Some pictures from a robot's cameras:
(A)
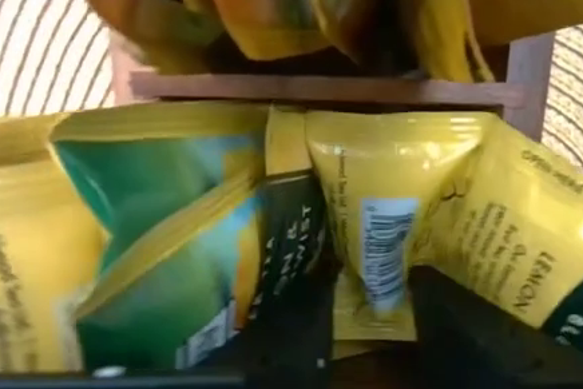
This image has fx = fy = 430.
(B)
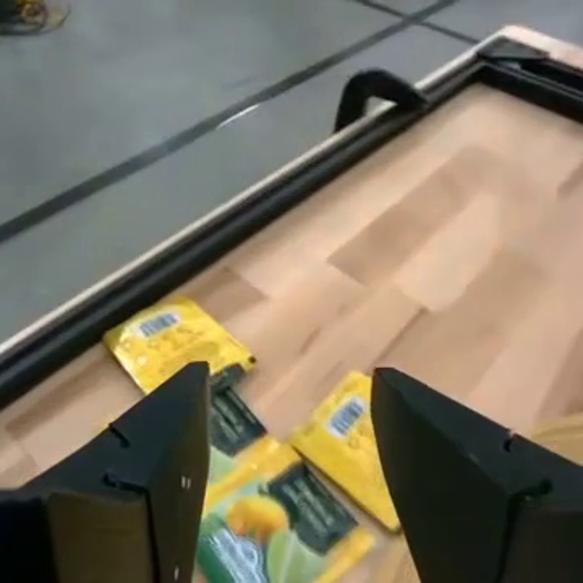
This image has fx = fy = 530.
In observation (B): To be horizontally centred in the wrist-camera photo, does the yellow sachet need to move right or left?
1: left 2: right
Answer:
2
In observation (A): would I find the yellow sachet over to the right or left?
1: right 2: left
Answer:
1
